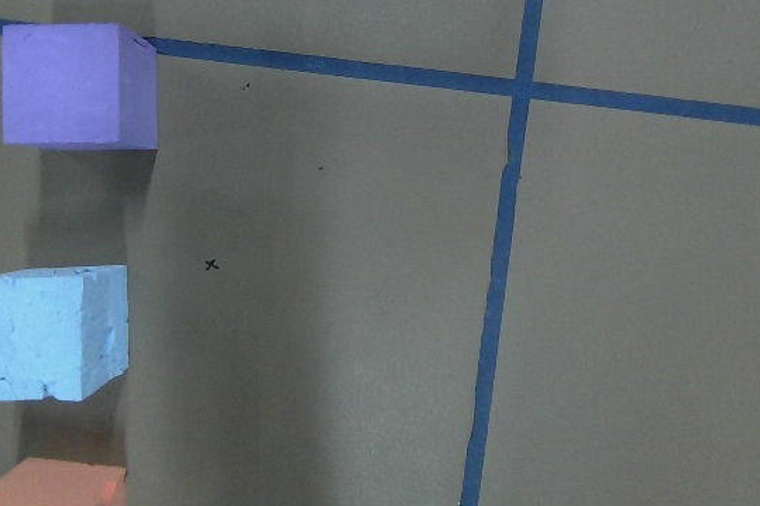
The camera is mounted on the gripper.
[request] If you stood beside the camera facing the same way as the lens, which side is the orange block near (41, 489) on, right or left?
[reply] Left.
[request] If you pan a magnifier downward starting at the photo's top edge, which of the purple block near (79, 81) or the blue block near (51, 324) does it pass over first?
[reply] The purple block.
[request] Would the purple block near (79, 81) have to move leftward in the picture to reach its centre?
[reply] No.
